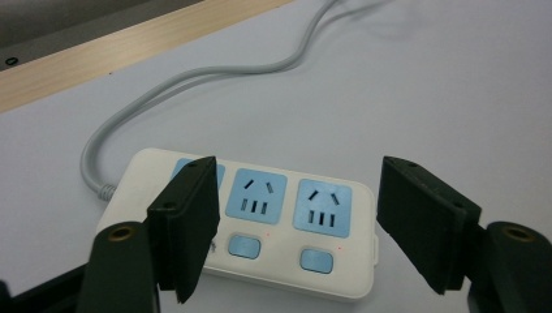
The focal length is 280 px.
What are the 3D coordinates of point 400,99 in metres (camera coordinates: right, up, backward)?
(0.119, 0.054, -0.269)

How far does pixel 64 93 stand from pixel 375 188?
299 millimetres

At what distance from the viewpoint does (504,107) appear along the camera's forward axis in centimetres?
26.6

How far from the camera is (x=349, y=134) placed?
0.806 ft

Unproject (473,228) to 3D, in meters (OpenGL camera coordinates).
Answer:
(0.048, -0.018, -0.069)

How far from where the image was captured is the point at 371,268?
0.524ft

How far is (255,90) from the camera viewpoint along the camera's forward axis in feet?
0.888

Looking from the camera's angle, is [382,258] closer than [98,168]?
Yes

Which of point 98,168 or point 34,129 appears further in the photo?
point 34,129

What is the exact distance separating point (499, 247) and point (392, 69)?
26.6cm

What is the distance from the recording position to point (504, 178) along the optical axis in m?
0.226

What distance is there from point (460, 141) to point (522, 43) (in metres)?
0.178

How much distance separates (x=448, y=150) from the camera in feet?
0.786

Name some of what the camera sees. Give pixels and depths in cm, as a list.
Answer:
- white power strip (261,226): 17.1 cm

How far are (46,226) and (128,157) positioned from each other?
2.87 inches

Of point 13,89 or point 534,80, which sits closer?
point 534,80

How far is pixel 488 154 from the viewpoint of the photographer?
0.238 metres

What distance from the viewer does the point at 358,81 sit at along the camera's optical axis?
0.282 m
